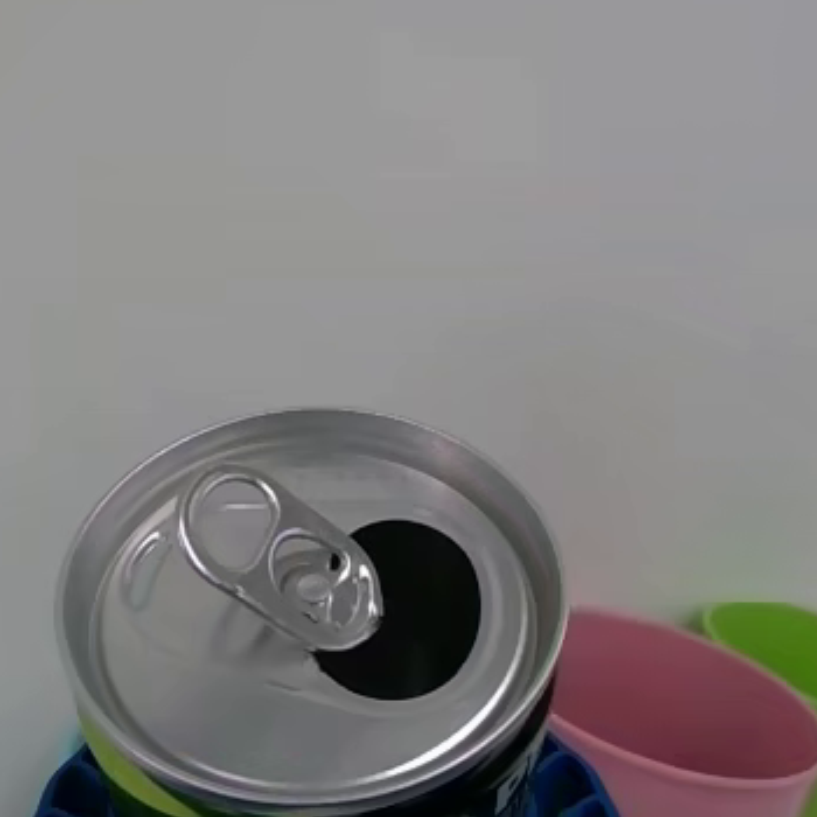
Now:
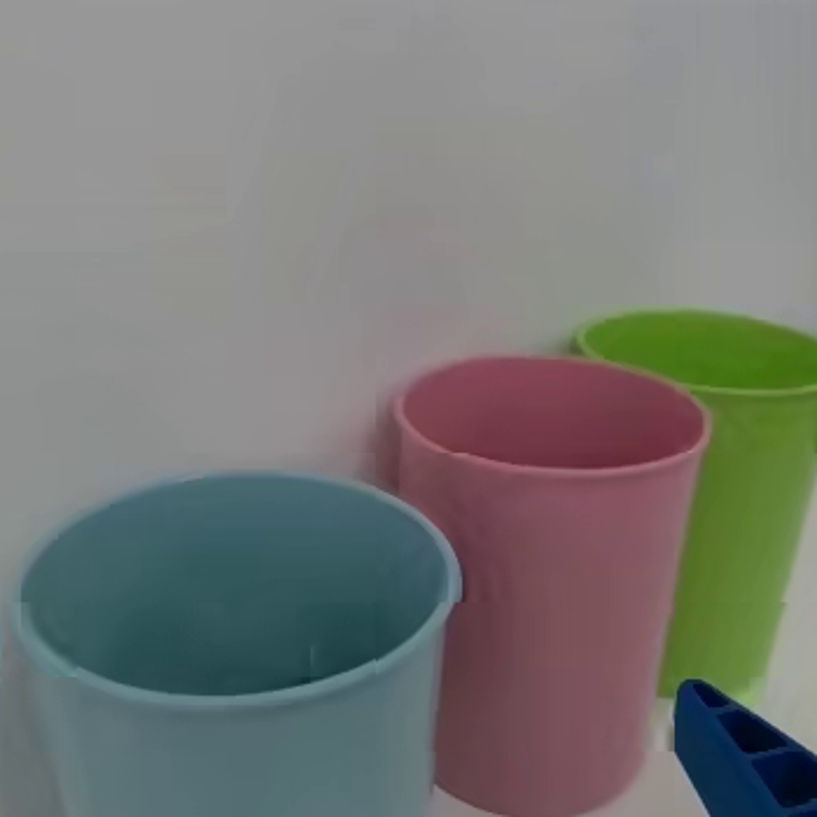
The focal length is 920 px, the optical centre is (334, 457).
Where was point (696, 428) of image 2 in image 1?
[814, 751]
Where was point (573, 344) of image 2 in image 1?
[696, 620]
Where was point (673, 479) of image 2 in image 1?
[775, 806]
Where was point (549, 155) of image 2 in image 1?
[710, 426]
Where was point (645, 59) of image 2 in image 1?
out of view
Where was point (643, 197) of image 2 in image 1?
[801, 487]
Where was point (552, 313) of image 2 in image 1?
[680, 582]
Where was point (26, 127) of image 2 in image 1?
[208, 295]
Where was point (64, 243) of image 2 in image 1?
[211, 406]
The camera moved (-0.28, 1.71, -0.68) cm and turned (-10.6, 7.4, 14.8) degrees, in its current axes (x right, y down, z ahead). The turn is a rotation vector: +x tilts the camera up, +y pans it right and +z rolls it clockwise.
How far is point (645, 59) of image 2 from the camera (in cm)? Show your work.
Same point in image 1: out of view, so can't triangulate
Depth by eye ≈ 58.8 cm
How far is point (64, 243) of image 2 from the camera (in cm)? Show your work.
Same point in image 1: (211, 406)
Lens distortion: small
With the camera's turn undone = (211, 406) rotated by (10.6, -7.4, -14.8) degrees = (51, 281)
Disparity in y = 281 - 243 = 38 px
Pixels from centre = 281 - 457 = -176 px
Depth = (focal length * move down - pixels from centre * move ahead) / disparity = (920 * 1.71 - (-176) * (-0.68)) / 38 = (1573.2 - 119.68) / 38 = 1453.52 / 38 = 38.3 cm
